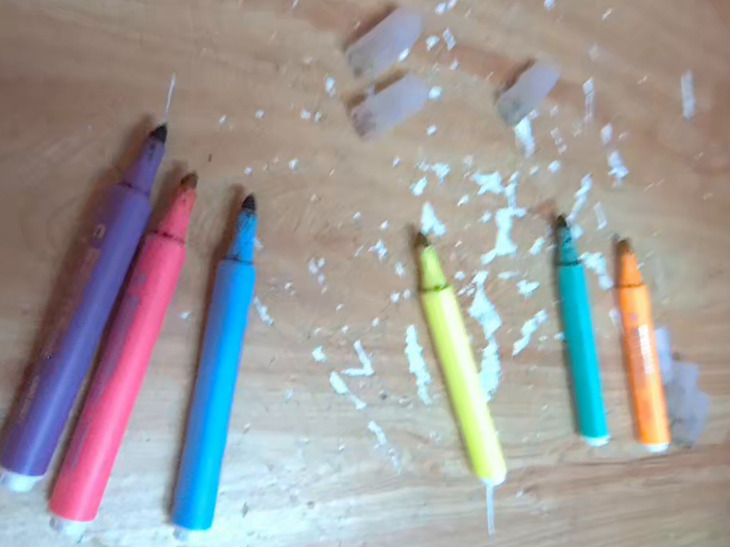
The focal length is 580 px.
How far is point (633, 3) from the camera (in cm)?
36.2
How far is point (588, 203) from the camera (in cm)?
34.2
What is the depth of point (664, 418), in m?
0.358
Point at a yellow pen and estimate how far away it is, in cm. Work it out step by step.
Pixel: (440, 305)
Edge pixels: (420, 237), (495, 488)
Size in pixels = √((495 - 420)² + (488 - 237)²) = 262 px
Physical size ≈ 12.2 cm
Distance from the camera = focal length · physical size / size in pixels = 580 · 12.2 / 262 = 27.0 cm
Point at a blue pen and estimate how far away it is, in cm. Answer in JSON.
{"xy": [233, 280], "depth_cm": 22.4}
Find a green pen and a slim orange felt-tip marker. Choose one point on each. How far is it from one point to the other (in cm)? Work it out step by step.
Green pen: at (573, 277), depth ≈ 31.9 cm
Slim orange felt-tip marker: at (630, 284), depth ≈ 34.8 cm
Gap across the image ≈ 4.6 cm
Depth gap = 34.8 - 31.9 = 2.9 cm
Straight-line distance = √(gap across the image² + depth gap²) = √(4.6² + 2.9²) = 5.4 cm
